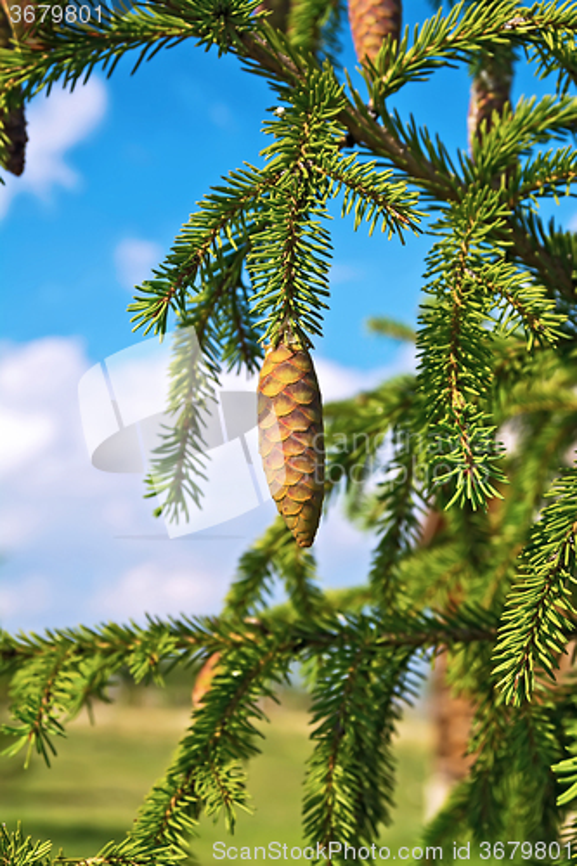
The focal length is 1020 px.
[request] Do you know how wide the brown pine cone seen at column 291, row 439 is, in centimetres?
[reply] approximately 3.1 centimetres
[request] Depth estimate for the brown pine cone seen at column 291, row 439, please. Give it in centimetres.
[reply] approximately 48.7 centimetres
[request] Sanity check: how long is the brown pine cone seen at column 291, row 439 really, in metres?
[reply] approximately 0.098 metres
